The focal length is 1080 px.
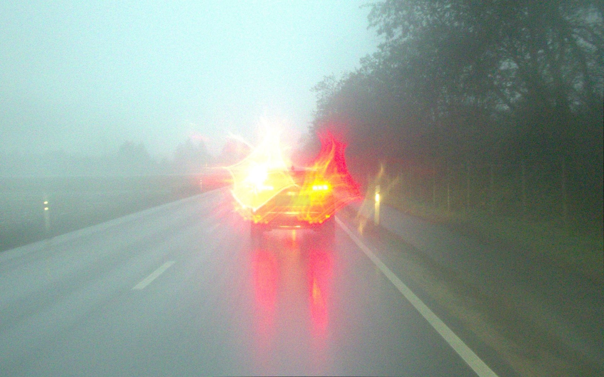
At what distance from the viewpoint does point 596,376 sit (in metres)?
8.69

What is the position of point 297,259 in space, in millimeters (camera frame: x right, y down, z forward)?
(-57, 1463, 21269)

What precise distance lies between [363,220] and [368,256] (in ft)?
2.38

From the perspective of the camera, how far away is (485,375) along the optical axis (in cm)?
806

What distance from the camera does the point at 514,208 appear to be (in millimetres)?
36151

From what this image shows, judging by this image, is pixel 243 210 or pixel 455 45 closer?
pixel 243 210

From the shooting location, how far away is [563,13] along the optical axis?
29.3 metres

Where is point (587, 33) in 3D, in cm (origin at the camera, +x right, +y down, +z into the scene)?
(713, -373, 2674)

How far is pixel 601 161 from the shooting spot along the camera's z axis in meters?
25.2

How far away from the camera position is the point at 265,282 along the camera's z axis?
2113 centimetres

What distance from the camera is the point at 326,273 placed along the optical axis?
21.2 meters

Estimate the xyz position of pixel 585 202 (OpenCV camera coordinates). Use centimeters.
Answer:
(824, 51, 3114)

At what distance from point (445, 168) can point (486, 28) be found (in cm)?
1887

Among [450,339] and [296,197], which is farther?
[296,197]

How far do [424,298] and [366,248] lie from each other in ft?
28.2

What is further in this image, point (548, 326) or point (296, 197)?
point (296, 197)

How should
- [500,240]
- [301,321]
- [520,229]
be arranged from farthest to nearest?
[520,229] > [500,240] > [301,321]

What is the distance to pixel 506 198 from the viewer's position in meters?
38.5

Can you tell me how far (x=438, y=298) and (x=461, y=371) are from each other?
4.91m

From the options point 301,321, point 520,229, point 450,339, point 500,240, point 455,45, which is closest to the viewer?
point 450,339

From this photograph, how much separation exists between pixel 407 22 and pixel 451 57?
2059 mm

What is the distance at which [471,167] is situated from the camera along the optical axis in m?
44.4

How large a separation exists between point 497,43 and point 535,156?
10970 mm
